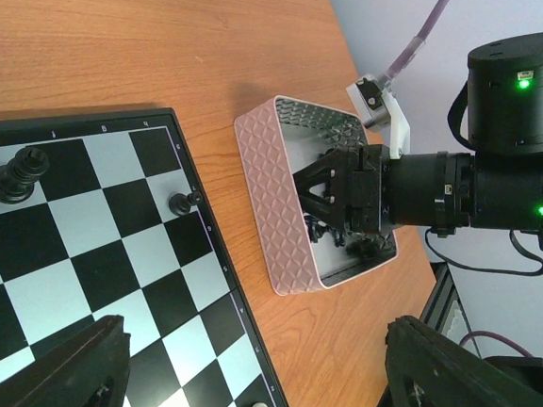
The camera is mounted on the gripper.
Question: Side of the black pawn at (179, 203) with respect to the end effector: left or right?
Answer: Left for the black pawn at (179, 203).

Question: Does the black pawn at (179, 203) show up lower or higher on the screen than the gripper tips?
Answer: In the frame, the black pawn at (179, 203) appears higher than the gripper tips.

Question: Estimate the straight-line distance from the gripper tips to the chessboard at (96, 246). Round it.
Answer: Estimated at 14 cm.

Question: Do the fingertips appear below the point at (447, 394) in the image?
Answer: No.

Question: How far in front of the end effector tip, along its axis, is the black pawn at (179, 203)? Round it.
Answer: 15 cm or so.

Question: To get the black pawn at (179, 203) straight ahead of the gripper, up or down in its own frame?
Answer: Move the gripper down.

